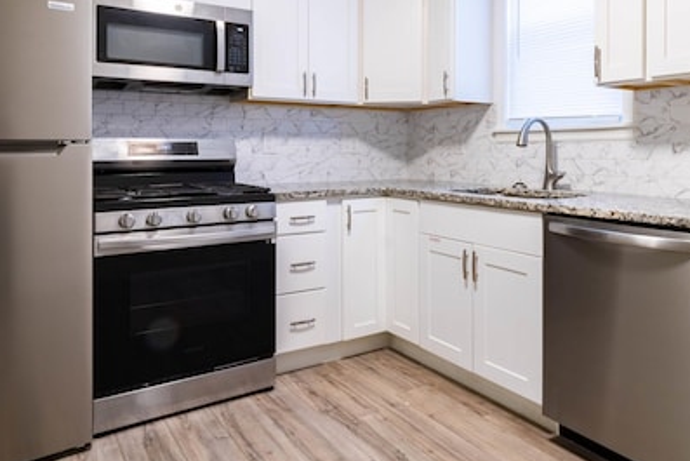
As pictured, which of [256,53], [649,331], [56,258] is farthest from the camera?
[256,53]

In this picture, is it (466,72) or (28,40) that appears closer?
(28,40)

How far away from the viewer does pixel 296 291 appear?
2.93 m

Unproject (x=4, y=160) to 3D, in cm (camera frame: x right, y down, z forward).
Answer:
(-120, -25, 198)

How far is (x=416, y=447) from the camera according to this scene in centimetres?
221

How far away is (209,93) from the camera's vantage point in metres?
3.07

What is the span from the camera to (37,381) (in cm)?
211

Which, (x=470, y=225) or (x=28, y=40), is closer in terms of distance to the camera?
(x=28, y=40)

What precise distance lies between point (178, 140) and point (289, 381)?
1.42 meters

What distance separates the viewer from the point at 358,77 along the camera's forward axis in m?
3.38

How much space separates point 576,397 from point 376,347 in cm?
146

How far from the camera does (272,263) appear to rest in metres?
2.70

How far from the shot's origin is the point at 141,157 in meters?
2.84

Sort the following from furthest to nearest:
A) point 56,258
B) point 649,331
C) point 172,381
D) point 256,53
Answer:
point 256,53
point 172,381
point 56,258
point 649,331

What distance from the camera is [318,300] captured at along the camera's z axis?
2993 mm

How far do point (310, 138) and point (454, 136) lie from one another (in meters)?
0.95

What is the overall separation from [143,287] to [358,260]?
3.86 ft

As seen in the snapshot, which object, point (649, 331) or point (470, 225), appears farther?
point (470, 225)

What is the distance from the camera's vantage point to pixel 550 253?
6.99 feet

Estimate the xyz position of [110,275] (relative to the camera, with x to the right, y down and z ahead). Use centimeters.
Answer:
(-95, 18, 229)

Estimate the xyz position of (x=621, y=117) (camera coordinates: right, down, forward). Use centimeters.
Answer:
(134, -55, 257)

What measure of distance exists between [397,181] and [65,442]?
2.45m

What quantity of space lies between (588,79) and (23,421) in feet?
9.56
